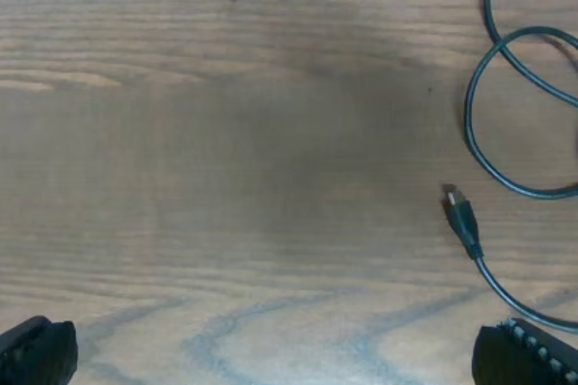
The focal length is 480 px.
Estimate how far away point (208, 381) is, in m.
0.334
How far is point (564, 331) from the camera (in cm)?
32.9
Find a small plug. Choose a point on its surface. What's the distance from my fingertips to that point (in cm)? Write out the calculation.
Where the fingertips would meet: at (273, 347), depth ≈ 9.5 cm
Small plug: at (457, 207), depth ≈ 35.2 cm
Forward = object depth - fingertip depth = 35.2 - 9.5 = 25.7 cm
Right of the fingertips ≈ 13.4 cm
Down from the fingertips ≈ -1.3 cm
Distance = √(forward² + right² + down²) = √(25.7² + 13.4² + (-1.3)²) = 29.0 cm
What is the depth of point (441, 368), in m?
0.327
